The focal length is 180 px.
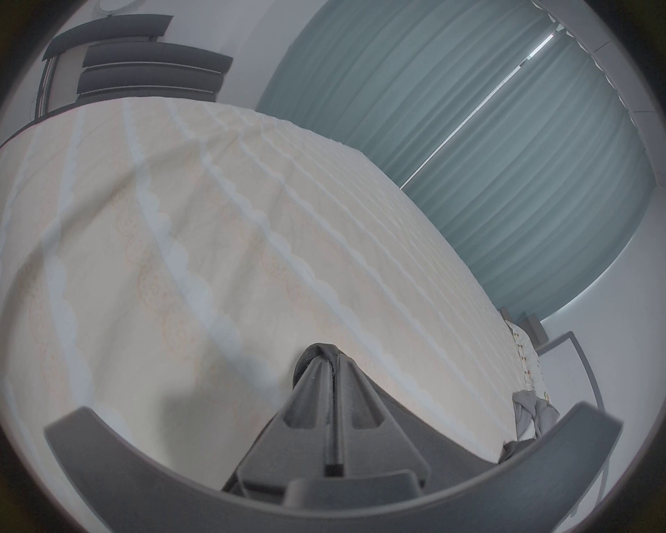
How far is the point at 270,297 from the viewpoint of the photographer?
115 mm

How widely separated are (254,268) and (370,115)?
1.49 meters

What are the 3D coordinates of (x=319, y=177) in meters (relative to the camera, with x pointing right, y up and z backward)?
(-0.022, 0.155, -0.293)

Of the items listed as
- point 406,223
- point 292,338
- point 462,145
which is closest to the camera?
point 292,338

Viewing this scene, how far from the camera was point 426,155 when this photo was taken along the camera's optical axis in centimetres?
101.2

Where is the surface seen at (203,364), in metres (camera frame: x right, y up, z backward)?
(-0.063, -0.048, -0.070)

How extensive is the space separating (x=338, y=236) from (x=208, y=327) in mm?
162

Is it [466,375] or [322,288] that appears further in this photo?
[466,375]

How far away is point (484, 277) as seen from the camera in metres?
1.13

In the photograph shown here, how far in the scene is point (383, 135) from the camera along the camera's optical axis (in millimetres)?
1087

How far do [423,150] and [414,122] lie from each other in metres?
0.21

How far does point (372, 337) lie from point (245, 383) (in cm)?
10.7

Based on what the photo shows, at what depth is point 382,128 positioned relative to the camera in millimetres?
1070

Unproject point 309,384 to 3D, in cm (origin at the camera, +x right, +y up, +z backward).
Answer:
(-0.9, -4.9, -6.7)

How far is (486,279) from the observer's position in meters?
1.13

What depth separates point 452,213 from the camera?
3.556 ft

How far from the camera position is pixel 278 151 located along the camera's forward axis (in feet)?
0.88

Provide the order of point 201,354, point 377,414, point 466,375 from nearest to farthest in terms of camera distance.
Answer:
point 377,414 < point 201,354 < point 466,375

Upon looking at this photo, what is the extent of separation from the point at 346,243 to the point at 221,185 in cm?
14.6

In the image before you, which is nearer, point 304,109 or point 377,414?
point 377,414

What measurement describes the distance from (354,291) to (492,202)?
1.36 metres

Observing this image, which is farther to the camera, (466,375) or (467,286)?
(467,286)

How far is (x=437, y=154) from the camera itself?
973 mm
